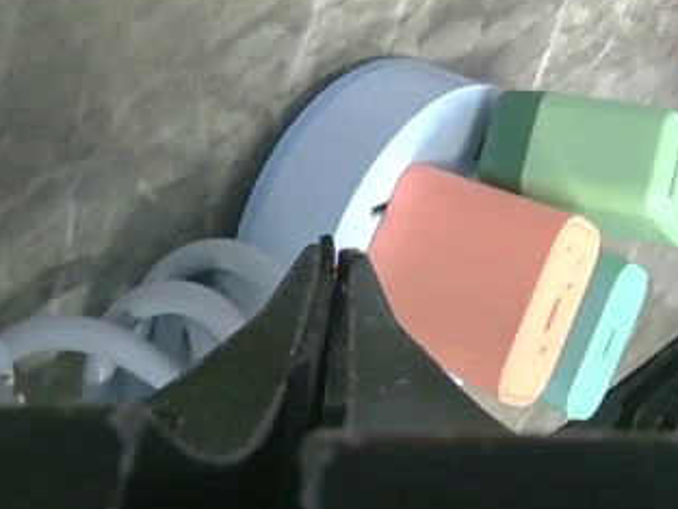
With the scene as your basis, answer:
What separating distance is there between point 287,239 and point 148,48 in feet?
0.17

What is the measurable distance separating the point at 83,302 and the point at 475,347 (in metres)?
0.09

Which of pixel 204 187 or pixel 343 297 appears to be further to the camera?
pixel 204 187

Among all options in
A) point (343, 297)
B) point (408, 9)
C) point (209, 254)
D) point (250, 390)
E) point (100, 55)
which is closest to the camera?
point (250, 390)

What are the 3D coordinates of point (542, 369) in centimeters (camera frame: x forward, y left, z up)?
(19.0, -4.5, -2.5)

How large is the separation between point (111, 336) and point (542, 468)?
0.515ft

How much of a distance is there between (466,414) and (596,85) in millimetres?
252

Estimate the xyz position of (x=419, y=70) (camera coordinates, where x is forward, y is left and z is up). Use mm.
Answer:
(211, -20, 47)

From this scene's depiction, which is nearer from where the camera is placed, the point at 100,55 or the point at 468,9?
the point at 100,55

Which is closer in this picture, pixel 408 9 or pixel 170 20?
pixel 170 20

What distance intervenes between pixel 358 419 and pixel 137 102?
0.401ft

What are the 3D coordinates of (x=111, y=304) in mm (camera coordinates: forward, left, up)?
(200, 52, -11)

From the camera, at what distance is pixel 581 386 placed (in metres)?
0.21

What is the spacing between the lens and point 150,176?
0.19 metres

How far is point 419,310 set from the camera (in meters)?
0.18

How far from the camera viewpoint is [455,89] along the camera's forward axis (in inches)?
7.82

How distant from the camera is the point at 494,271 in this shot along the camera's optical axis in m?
0.18

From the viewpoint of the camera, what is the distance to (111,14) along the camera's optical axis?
0.17 meters

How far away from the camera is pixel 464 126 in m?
0.20

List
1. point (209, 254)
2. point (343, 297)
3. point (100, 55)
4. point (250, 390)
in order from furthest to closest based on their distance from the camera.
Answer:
point (209, 254), point (100, 55), point (343, 297), point (250, 390)

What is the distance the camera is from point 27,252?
180mm

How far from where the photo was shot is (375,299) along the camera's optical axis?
0.380 feet

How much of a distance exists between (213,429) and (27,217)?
117mm
